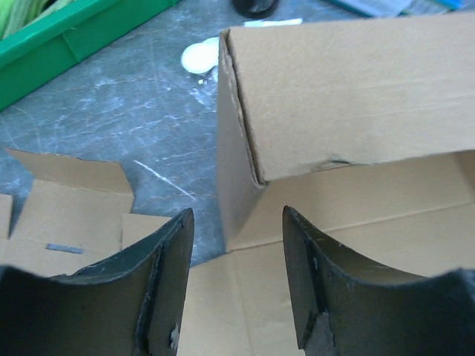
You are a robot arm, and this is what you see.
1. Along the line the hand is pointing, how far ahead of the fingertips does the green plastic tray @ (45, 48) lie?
~174 mm
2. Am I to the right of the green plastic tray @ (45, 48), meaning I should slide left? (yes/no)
yes
